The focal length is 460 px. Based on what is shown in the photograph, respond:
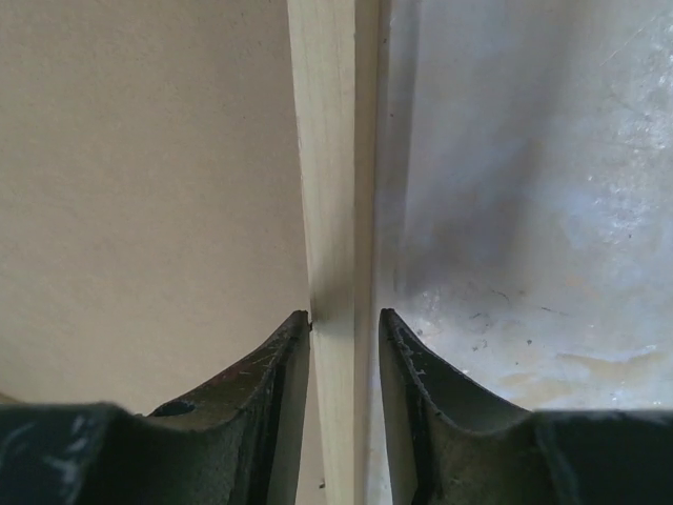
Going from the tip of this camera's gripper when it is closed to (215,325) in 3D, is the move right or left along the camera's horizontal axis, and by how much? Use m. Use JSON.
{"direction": "left", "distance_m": 0.055}

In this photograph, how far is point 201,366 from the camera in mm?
226

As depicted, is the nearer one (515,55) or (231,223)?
(515,55)

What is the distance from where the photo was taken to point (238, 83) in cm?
13.1

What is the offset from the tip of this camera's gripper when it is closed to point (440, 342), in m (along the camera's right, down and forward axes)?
(0.033, 0.010, 0.006)

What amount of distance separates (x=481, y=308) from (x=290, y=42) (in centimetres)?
9.3

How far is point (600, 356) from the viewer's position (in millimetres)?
133

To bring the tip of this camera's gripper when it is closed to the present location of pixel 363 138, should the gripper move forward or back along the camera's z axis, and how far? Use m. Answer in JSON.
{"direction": "back", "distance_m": 0.032}

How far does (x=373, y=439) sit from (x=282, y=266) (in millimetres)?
97

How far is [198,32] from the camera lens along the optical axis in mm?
126

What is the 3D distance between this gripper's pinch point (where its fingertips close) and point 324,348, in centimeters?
2.2

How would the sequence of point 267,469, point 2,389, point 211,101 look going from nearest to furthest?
point 267,469 → point 211,101 → point 2,389

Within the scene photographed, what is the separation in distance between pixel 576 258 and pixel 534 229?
1.4 cm

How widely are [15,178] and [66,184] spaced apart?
3.0cm

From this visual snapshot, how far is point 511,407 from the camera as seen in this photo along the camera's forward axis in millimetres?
73

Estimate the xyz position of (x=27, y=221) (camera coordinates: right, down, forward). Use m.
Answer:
(-0.141, -0.014, 0.212)

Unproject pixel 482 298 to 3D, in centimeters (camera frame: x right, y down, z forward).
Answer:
(4.5, 1.4, 13.7)

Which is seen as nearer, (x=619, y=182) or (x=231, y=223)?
(x=619, y=182)

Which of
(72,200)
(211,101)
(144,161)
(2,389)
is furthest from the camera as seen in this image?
(2,389)

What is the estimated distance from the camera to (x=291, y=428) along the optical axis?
0.101 m

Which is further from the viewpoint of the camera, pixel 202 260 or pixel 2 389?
pixel 2 389

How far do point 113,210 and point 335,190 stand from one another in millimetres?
107

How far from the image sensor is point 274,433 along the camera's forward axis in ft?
0.259

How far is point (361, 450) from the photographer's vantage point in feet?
0.677

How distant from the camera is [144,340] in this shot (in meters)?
0.232

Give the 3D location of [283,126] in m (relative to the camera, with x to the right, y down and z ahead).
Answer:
(-0.015, -0.036, 0.133)
